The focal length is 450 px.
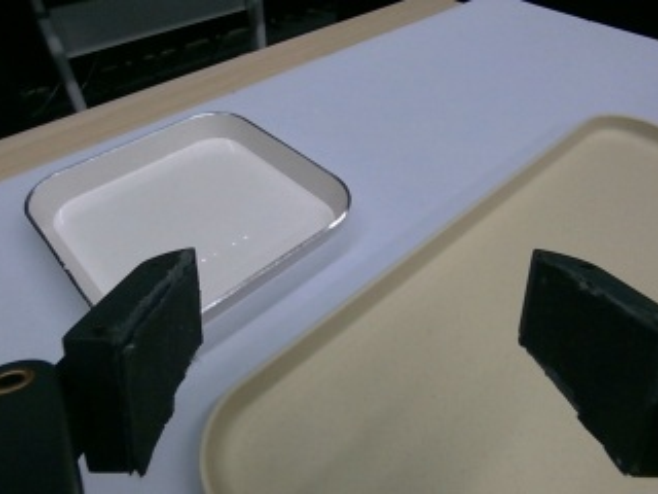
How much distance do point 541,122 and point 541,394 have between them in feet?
0.806

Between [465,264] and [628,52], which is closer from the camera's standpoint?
[465,264]

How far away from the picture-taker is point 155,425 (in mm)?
75

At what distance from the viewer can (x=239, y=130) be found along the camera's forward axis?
335mm

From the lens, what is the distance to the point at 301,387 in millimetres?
204

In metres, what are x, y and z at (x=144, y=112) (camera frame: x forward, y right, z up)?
(0.412, -0.171, 0.125)

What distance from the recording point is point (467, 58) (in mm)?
443

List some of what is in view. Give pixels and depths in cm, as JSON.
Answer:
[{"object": "tray", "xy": [506, 340], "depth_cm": 22.3}, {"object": "dish", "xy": [188, 206], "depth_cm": 29.5}]

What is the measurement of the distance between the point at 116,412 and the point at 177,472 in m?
0.140

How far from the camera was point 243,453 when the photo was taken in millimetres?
184

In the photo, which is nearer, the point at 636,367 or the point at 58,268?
the point at 636,367

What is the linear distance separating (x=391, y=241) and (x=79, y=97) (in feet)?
5.209

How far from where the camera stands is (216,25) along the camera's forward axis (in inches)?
72.05

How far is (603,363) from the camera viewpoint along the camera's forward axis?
2.86 inches

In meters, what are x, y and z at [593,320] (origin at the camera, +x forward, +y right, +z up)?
(0.074, 0.044, -0.012)

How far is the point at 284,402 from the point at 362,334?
0.051 metres

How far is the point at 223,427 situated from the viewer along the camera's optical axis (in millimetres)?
186

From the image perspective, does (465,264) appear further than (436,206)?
No
